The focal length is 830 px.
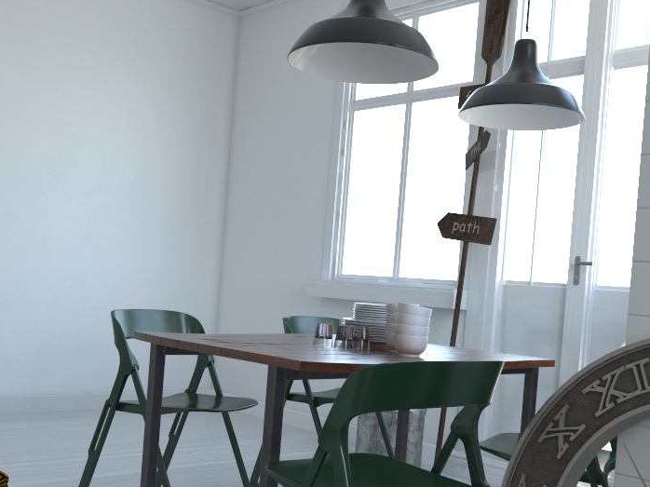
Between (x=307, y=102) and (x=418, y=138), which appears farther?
(x=307, y=102)

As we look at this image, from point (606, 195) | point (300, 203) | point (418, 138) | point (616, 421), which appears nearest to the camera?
point (616, 421)

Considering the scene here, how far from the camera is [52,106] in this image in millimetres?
6633

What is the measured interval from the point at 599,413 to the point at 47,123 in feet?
17.9

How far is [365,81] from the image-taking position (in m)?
3.91

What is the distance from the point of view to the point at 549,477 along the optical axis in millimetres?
2296

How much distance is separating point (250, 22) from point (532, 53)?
3944mm

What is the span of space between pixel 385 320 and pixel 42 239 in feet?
12.6

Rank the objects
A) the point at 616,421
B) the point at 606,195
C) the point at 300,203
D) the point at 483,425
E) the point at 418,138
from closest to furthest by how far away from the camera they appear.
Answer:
the point at 616,421 → the point at 606,195 → the point at 483,425 → the point at 418,138 → the point at 300,203

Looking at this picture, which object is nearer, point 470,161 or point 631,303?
point 631,303

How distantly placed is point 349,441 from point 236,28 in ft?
13.1

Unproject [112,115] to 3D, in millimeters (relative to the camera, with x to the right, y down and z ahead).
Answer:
(-1784, -1066, 6986)

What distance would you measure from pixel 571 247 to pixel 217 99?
3.88m

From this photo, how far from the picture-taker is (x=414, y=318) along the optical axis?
328cm

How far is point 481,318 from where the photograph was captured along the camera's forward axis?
549 centimetres

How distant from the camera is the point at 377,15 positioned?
11.2 ft

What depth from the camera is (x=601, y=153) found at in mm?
5018

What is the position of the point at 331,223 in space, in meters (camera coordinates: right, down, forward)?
(0.05, -0.15, 6.67)

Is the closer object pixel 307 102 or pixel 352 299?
pixel 352 299

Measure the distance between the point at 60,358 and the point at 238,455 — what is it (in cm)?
308

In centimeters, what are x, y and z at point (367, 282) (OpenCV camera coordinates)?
(33, 30, 635)

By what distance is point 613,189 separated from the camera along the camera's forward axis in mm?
4986

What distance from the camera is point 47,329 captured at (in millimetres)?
6600
